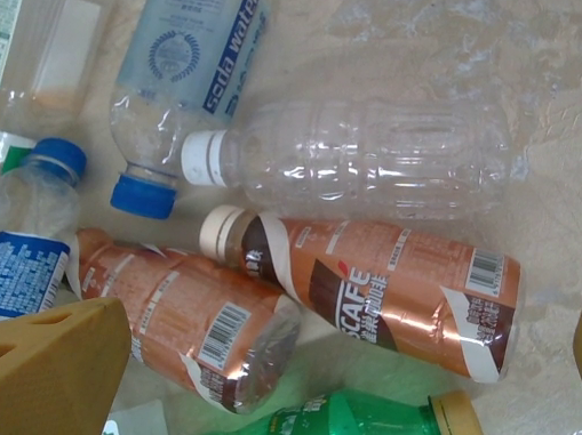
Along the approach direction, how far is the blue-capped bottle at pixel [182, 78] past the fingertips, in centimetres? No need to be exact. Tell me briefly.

16 centimeters along the approach axis.

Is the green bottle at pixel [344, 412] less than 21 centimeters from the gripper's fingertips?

yes

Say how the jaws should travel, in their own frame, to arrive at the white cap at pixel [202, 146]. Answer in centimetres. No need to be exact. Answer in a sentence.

You'd move 8 centimeters to the left, 3 centimeters down and 14 centimeters forward.

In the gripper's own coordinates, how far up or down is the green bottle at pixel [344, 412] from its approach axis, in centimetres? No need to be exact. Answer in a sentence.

The gripper should go 12 centimeters down.

